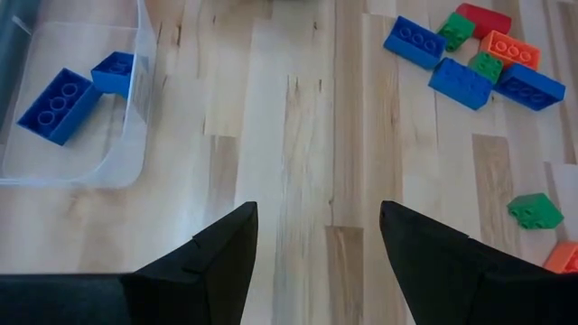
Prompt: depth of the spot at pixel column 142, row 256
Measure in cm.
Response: It's roughly 26.5 cm from the lens.

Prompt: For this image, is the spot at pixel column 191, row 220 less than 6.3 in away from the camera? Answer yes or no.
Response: No.

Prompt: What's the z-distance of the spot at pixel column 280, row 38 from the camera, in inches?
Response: Roughly 13.2 in from the viewpoint.

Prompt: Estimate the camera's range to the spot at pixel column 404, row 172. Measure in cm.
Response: About 31.5 cm.

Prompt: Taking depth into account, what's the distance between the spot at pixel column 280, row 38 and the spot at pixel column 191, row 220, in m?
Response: Approximately 0.224 m.

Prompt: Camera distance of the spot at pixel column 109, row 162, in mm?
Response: It's 223 mm away.

